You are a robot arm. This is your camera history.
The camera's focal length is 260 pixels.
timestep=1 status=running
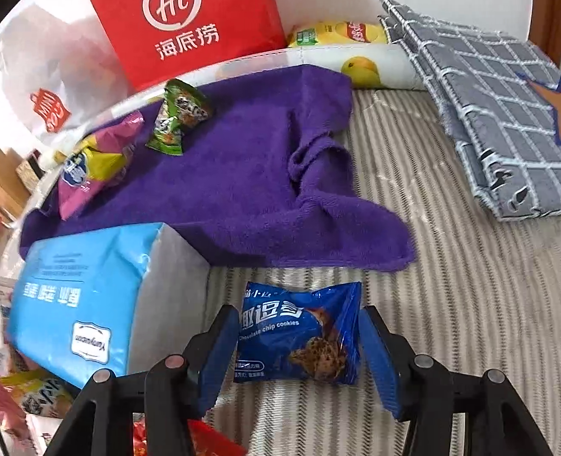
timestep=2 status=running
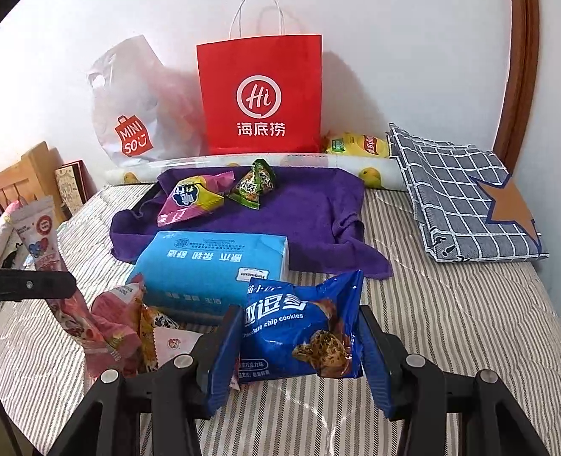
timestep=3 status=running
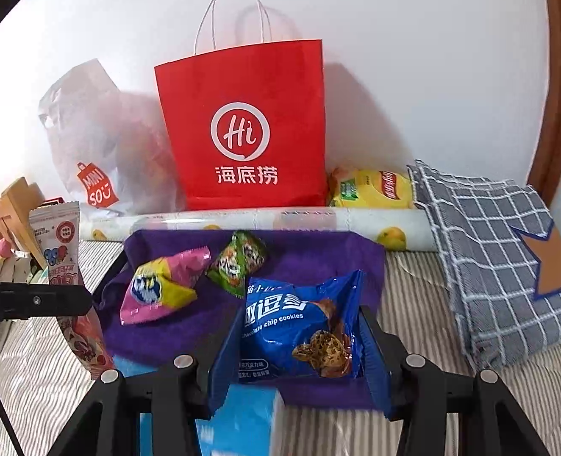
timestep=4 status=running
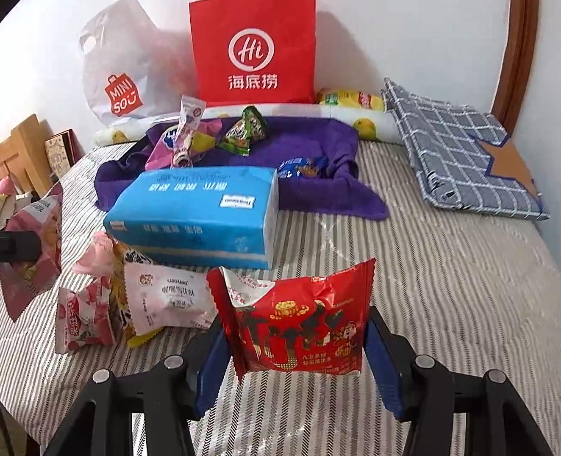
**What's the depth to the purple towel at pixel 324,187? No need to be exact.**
The depth is 26 cm.

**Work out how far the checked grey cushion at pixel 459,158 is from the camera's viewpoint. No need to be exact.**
It's about 32 cm away.

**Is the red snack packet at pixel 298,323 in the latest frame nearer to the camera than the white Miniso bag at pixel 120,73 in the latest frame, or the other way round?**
The red snack packet, it seems.

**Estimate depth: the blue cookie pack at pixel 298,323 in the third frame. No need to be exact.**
Estimated at 10 cm.

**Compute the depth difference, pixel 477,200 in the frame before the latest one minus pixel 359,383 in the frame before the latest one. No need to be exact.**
Depth difference is 15 cm.

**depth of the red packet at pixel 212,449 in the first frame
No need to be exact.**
8 cm from the camera.

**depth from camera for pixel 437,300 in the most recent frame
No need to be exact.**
The depth is 19 cm.

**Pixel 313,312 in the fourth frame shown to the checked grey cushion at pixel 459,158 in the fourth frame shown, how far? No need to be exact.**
38 cm or so.

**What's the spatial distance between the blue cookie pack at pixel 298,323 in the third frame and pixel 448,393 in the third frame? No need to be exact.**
It comes to 6 cm.

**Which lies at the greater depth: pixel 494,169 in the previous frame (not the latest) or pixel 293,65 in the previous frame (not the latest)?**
It's pixel 494,169 in the previous frame (not the latest).

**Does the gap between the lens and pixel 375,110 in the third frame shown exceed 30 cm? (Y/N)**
Y

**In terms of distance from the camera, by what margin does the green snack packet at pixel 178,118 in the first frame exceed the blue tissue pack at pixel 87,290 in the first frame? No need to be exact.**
Around 13 cm deeper.

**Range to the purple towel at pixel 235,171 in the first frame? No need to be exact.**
20 cm or so.

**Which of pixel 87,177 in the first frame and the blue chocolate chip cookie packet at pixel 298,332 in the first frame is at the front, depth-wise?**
The nearer one is the blue chocolate chip cookie packet at pixel 298,332 in the first frame.

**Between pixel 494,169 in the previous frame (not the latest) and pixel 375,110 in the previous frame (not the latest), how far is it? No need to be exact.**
Close to 28 cm.

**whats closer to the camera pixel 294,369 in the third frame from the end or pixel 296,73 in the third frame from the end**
That's pixel 294,369 in the third frame from the end.

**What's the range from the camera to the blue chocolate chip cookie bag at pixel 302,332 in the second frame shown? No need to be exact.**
I'd say 10 cm.

